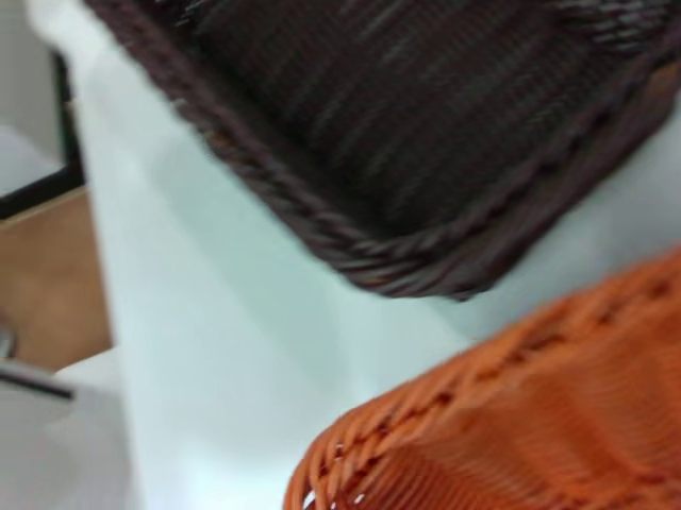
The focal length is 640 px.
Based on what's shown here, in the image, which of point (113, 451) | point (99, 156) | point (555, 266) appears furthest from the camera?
point (113, 451)

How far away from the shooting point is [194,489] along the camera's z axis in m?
0.286

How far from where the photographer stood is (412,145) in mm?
290

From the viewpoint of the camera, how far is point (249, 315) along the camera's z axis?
0.307 meters

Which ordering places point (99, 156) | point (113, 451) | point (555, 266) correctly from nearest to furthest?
point (555, 266) → point (99, 156) → point (113, 451)

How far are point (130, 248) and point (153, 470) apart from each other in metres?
0.118

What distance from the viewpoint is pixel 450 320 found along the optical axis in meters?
0.270

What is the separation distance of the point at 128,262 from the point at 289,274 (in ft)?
0.323

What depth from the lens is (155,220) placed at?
348 millimetres

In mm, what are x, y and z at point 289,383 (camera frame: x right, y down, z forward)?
(-26, 56, 287)

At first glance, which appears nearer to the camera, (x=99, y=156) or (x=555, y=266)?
(x=555, y=266)

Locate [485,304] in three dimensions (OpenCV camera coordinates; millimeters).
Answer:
(57, 20, 266)

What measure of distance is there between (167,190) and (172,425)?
0.126 metres

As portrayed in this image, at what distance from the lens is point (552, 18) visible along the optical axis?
0.928ft

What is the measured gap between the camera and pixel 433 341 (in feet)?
0.885

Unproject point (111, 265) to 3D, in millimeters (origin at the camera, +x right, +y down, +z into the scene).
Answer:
(-129, 5, 352)

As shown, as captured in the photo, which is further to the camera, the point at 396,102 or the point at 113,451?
the point at 113,451

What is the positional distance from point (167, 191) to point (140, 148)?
0.038 meters

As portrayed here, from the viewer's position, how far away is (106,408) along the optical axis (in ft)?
2.815

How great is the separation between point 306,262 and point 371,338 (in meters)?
0.051

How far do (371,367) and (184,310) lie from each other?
0.104 m

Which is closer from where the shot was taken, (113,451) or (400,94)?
(400,94)

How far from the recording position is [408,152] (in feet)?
0.951
